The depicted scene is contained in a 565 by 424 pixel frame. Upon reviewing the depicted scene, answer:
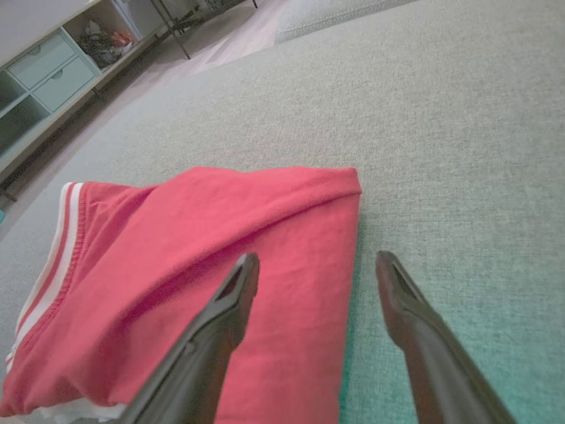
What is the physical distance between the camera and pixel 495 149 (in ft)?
0.46

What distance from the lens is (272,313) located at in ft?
0.37

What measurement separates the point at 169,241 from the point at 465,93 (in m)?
0.19

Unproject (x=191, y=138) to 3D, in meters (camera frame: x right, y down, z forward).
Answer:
(-0.087, -0.070, 0.297)

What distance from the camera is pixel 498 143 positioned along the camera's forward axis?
0.463 feet

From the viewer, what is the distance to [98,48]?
7.656 feet

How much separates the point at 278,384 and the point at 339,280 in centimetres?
4.6

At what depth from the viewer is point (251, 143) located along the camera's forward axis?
0.24 metres

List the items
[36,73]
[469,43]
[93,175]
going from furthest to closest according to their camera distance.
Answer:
1. [36,73]
2. [93,175]
3. [469,43]

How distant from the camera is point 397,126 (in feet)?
0.59

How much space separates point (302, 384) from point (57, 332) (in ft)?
0.52

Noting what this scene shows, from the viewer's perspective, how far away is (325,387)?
0.10m

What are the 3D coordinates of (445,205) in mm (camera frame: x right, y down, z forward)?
(80, -4, 136)

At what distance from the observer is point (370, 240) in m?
0.14

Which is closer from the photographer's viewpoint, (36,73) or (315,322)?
(315,322)

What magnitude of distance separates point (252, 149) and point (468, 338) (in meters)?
0.19

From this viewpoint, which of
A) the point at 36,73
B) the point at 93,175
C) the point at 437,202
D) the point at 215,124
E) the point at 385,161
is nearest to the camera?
the point at 437,202

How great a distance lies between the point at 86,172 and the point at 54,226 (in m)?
0.09

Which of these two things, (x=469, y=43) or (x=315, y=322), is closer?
(x=315, y=322)

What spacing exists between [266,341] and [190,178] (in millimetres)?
98

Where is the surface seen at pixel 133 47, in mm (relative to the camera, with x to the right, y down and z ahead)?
(-1134, -1254, 2400)

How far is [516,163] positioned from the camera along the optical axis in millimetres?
131

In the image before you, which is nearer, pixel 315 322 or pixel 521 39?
pixel 315 322
